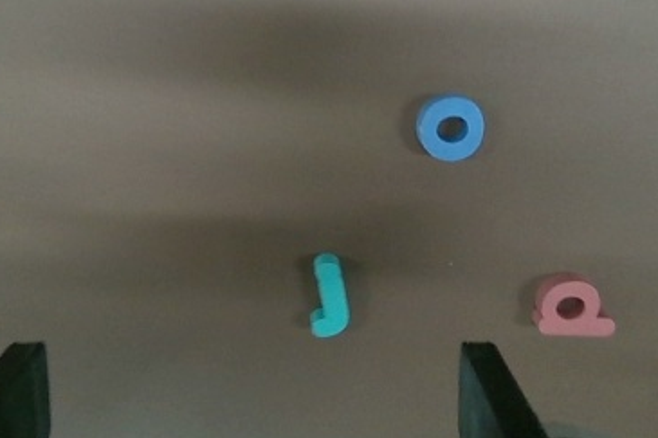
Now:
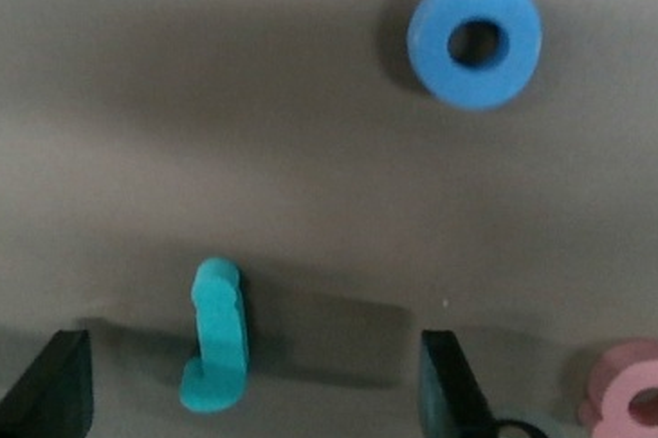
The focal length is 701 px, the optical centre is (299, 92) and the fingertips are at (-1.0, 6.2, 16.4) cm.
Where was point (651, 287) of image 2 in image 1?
[561, 243]
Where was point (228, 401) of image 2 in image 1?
[337, 329]
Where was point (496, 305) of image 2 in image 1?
[479, 262]
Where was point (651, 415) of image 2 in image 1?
[569, 313]
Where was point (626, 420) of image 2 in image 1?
[556, 317]
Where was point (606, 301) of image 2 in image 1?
[539, 254]
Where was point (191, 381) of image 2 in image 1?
[317, 320]
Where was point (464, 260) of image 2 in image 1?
[458, 239]
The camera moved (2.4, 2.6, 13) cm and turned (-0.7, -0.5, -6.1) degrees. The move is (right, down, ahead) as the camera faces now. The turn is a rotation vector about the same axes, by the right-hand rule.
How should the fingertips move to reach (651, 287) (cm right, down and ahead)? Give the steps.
Same point in image 1: (561, 243)
Lens distortion: small
Corrected for the turn = (561, 243) rotated by (0.7, 0.5, 6.1) degrees = (550, 262)
Parallax in x = 550 − 651 = -101 px
Pixels from centre = 550 − 299 = 251 px
Depth = (focal length × move right − pixels from centre × move ahead) / parallax = (701 × 2.4 − 251 × 13) / (-101) = (1682.4 − 3263) / (-101) = -1580.6 / (-101) = 15.6 cm
Right of the camera = (x − centre x) × depth / focal length = (651 − 299) × 15.6 / 701 = 7.8 cm
Down from the camera = (y − centre y) × depth / focal length = (287 − 92) × 15.6 / 701 = 4.3 cm
From the fingertips = (right, down, depth) − fingertips = (7.8, 4.3, 15.6) − (-1.0, 6.2, 16.4) = (8.8, -1.9, -0.8) cm
If I closed now, would that point be between the fingertips? no
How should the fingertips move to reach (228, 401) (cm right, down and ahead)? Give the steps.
Same point in image 1: (337, 329)
Lens distortion: small
Corrected for the turn = (337, 329) rotated by (0.7, 0.5, 6.1) degrees = (318, 323)
Parallax in x = 318 − 228 = 90 px
Pixels from centre = 318 − 299 = 19 px
Depth = (focal length × move right − pixels from centre × move ahead) / parallax = (701 × 2.4 − 19 × 13) / 90 = (1682.4 − 247) / 90 = 1435.4 / 90 = 15.9 cm
Right of the camera = (x − centre x) × depth / focal length = (228 − 299) × 15.9 / 701 = -1.6 cm
Down from the camera = (y − centre y) × depth / focal length = (401 − 92) × 15.9 / 701 = 7.0 cm
From the fingertips = (right, down, depth) − fingertips = (-1.6, 7.0, 15.9) − (-1.0, 6.2, 16.4) = (-0.6, 0.8, -0.5) cm
If I closed now, would that point be between the fingertips? yes
